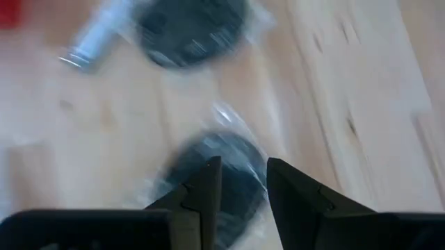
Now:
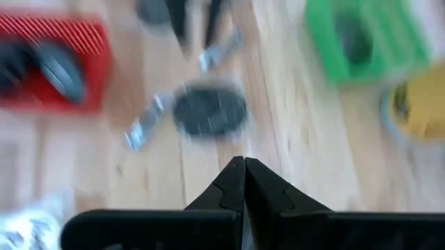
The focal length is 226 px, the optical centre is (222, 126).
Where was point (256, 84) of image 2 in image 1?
out of view
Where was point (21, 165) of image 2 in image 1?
out of view
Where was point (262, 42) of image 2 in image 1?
out of view
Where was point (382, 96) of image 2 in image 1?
out of view
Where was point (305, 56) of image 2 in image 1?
out of view
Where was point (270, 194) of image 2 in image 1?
on the gripper
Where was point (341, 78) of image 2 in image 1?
out of view
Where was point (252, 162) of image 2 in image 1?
on the gripper
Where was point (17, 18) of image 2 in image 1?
out of view
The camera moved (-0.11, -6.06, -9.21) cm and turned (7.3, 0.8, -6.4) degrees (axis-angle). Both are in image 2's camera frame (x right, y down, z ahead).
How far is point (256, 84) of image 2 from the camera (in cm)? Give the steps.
Match in image 1: out of view, so can't triangulate
Depth ~ 31.1 cm
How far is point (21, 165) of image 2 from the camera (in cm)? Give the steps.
Match in image 1: out of view, so can't triangulate
Depth ~ 26.8 cm
